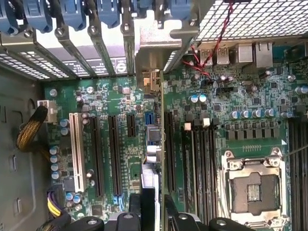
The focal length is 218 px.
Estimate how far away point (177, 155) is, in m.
0.246
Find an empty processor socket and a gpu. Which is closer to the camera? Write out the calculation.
Empty processor socket: at (251, 189), depth: about 24.8 cm
Gpu: at (149, 181), depth: about 14.0 cm
Comparison: 14.0 < 24.8
Closer to the camera: gpu
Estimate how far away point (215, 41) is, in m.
0.205
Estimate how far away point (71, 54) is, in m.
0.162
